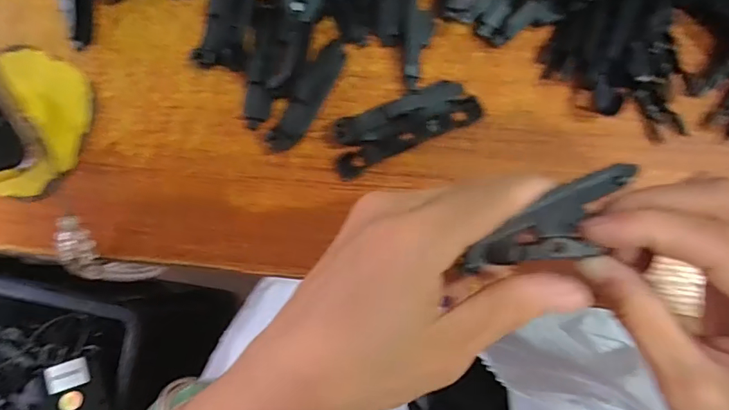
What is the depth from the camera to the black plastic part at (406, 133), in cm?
26.0
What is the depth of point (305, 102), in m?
0.26
